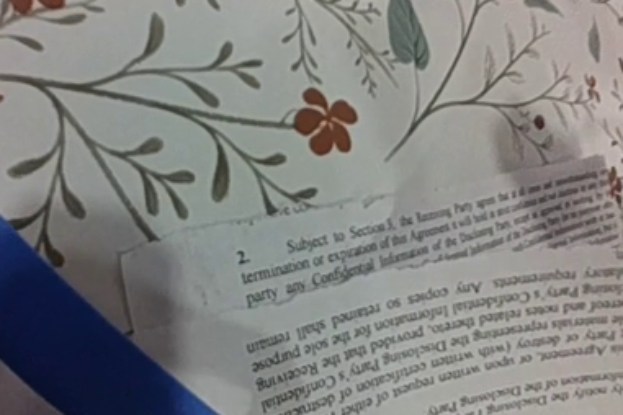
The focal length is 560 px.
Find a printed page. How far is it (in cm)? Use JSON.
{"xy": [268, 258], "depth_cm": 12.1}
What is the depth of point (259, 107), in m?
0.13
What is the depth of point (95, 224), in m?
0.10
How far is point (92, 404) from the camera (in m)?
0.09
